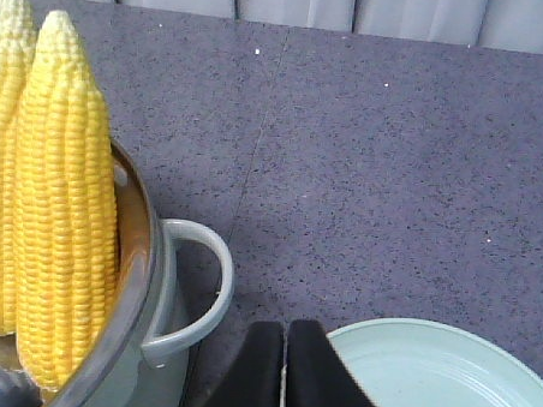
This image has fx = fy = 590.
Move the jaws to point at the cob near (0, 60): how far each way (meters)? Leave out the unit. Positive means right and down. -0.137, -0.037
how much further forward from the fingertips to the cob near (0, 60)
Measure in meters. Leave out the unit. 0.201
